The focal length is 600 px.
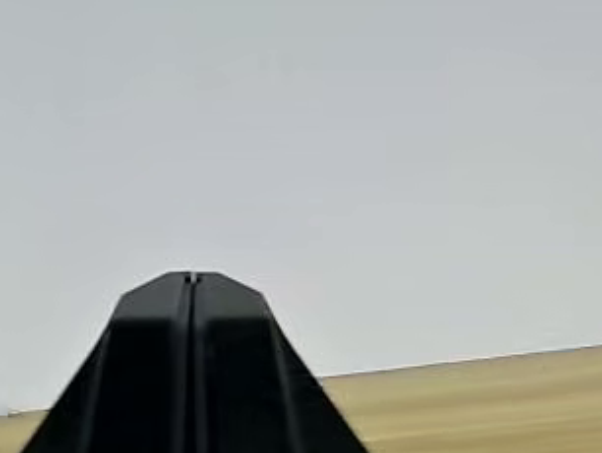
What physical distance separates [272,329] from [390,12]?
62.9 centimetres

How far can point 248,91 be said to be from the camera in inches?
25.39

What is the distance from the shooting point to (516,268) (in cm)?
71.1

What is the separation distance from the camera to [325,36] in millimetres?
647

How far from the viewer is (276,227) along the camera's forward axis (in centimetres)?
67.3

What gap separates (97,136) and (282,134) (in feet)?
0.67

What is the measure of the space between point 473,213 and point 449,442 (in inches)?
10.70

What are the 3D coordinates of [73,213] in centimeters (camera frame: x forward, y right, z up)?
(64.0, -25.4, 1.4)

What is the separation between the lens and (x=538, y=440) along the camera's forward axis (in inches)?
19.90

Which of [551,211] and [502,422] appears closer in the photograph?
[502,422]

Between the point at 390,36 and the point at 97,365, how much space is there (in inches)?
25.09

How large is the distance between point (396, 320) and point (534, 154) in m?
0.23

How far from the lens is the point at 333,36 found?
64.8 centimetres

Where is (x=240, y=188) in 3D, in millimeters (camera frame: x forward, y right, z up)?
(660, -67, 42)

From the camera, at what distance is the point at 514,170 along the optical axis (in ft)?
2.27

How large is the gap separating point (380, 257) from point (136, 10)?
1.238ft

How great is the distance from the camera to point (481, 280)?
2.323ft

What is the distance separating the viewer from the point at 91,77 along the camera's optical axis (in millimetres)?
619

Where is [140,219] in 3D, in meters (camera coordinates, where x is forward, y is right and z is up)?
(0.651, -0.179, 0.008)
